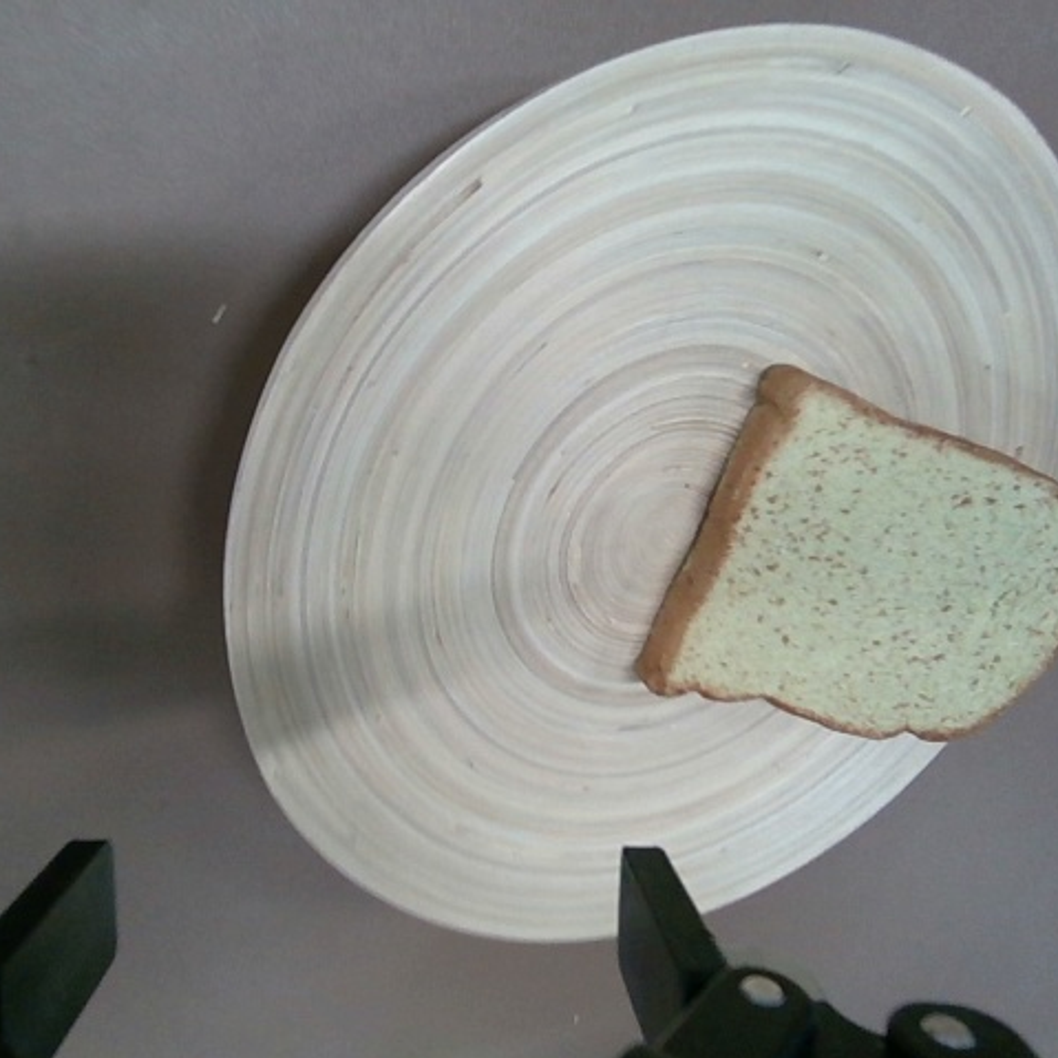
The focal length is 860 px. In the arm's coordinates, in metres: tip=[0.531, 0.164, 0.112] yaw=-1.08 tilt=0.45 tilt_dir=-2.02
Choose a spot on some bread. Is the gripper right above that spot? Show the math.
Bread: at (886, 575)
Where the gripper would land: (301, 636)
Offset right in the picture ~ 0.194 m
Offset up in the picture ~ -0.010 m (measured parallel to the ground, though from here the point appears above the landing spot)
Picture right, in the arm's axes = (cos(yaw), sin(yaw)) = (cos(-1.08), sin(-1.08)) = (0.471, -0.882)
Picture up, in the arm's axes = (-sin(yaw), cos(yaw)) = (0.882, 0.471)
Move = offset right * picture right + offset up * picture up = 0.194 * (0.471, -0.882) + (-0.010) * (0.882, 0.471) = (0.083, -0.176) m
New position = tip + move = (0.531, 0.164) + (0.083, -0.176) = (0.614, -0.012) m
Distance to move = sqrt(0.083**2 + (-0.176)**2) = 0.195 m
Lined up (within 0.02 m)? 0.195 >= 0.02, so no
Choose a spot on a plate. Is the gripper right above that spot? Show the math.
Plate: at (509, 396)
Where the gripper would land: (301, 636)
Offset right in the picture ~ 0.067 m
Offset up in the picture ~ 0.057 m
Picture right, in the arm's axes = (cos(yaw), sin(yaw)) = (cos(-1.08), sin(-1.08)) = (0.471, -0.882)
Picture up, in the arm's axes = (-sin(yaw), cos(yaw)) = (0.882, 0.471)
Move = offset right * picture right + offset up * picture up = 0.067 * (0.471, -0.882) + 0.057 * (0.882, 0.471) = (0.082, -0.032) m
New position = tip + move = (0.531, 0.164) + (0.082, -0.032) = (0.613, 0.132) m
Distance to move = sqrt(0.082**2 + (-0.032)**2) = 0.088 m
Lined up (within 0.02 m)? 0.088 >= 0.02, so no
